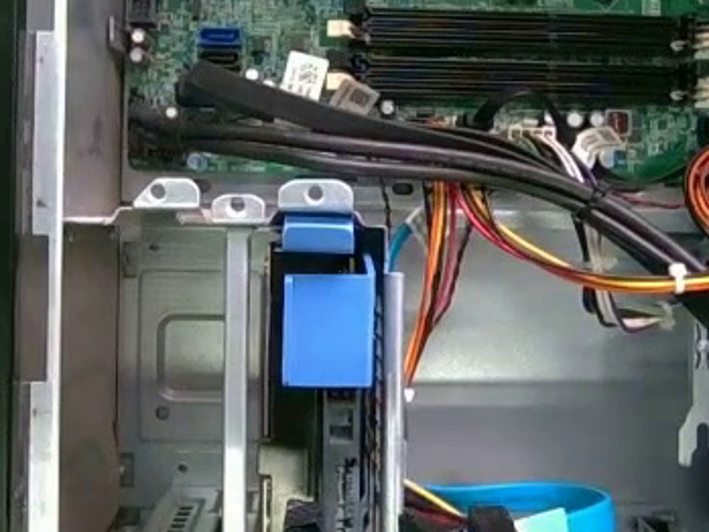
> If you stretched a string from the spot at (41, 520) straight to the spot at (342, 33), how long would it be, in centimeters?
20.1cm.
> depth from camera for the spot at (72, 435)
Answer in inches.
10.1in.
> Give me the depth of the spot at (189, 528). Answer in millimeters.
298mm.
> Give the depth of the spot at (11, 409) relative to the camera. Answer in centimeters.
16.9cm.
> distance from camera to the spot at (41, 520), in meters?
0.176m.
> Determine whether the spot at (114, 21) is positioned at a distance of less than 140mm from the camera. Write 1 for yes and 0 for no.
0
